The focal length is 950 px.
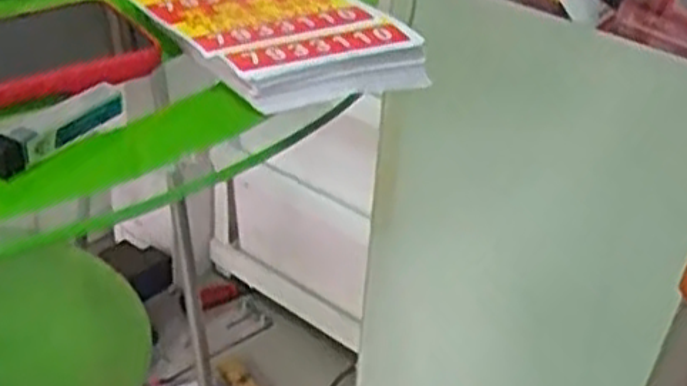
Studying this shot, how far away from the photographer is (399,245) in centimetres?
84.2

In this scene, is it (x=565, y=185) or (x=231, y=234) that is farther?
(x=231, y=234)

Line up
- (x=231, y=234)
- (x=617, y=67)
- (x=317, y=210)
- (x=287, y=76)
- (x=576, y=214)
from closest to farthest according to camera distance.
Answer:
(x=287, y=76), (x=617, y=67), (x=576, y=214), (x=317, y=210), (x=231, y=234)

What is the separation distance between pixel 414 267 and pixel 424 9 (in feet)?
0.79

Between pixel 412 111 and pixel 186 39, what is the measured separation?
0.35 metres

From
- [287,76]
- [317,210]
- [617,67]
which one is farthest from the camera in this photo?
[317,210]

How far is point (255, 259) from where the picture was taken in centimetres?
132.9

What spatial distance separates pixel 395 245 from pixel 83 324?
0.28 metres

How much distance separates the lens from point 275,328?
4.224 feet

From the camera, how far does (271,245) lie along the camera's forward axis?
128.5 centimetres

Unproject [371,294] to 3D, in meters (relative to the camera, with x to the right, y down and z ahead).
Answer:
(0.026, 0.095, 0.897)

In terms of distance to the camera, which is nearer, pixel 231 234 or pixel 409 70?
pixel 409 70

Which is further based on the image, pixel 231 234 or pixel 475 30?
pixel 231 234

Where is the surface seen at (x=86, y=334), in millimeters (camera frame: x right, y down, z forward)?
(-208, 114, 763)

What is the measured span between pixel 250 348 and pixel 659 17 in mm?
777

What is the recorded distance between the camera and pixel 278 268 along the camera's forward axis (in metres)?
1.30

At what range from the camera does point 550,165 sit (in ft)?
2.41

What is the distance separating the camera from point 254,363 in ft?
4.04

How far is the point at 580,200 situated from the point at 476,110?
0.11m

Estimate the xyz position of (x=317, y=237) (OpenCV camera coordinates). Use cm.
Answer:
(-3.3, 5.6, 119.6)

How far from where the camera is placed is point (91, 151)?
390mm

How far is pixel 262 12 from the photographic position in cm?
46.1

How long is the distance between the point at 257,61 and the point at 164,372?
0.85m
